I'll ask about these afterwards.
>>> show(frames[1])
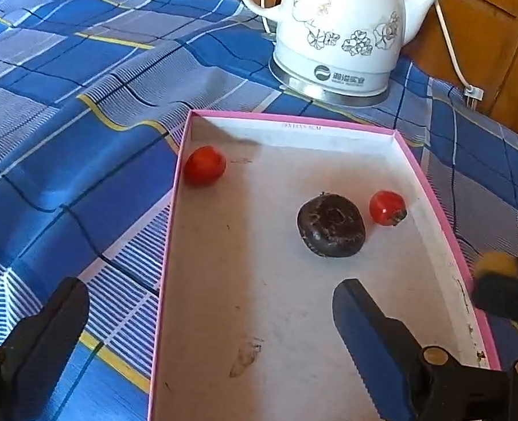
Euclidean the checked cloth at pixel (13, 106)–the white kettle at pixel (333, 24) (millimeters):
348
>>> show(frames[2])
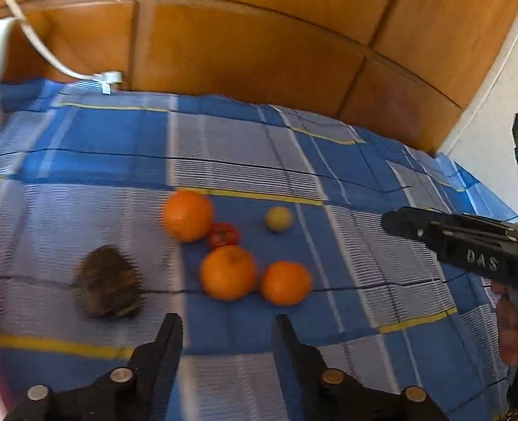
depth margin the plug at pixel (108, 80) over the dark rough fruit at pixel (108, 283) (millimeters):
192
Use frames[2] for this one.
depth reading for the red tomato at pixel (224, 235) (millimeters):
221
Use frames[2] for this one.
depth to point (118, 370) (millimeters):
66
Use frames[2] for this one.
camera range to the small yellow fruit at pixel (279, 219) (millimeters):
264
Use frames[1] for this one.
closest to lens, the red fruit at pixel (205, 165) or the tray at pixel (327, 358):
tray
